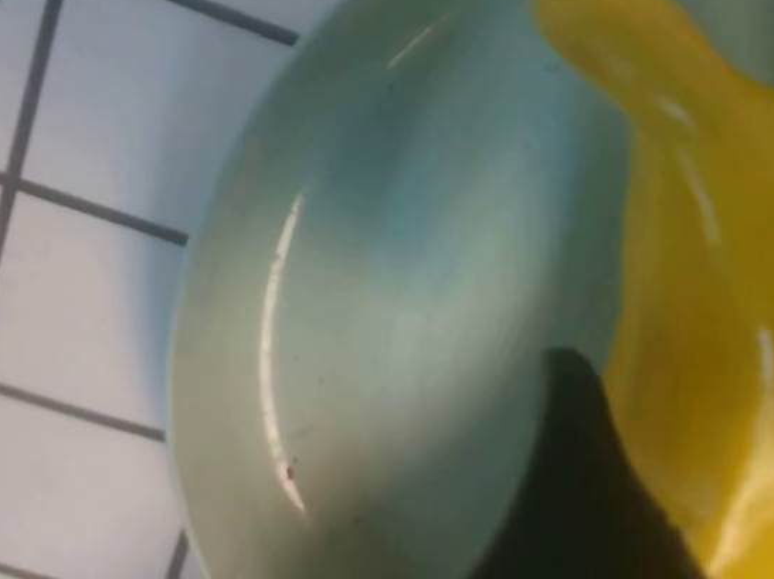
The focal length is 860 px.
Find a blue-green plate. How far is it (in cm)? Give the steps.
Position in the image: (408, 232)
Opposite edges: (302, 42), (617, 298)
Size in pixels = √((617 − 302)² + (298 − 42)²) = 406 px
True size ≈ 7.1 cm
Depth = focal length × true size / size in pixels = 860 × 7.1 / 406 = 15.0 cm
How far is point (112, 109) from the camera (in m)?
0.150
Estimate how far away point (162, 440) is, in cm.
16.8
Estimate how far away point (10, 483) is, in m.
0.170
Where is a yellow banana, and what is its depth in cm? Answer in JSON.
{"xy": [743, 367], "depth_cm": 13.0}
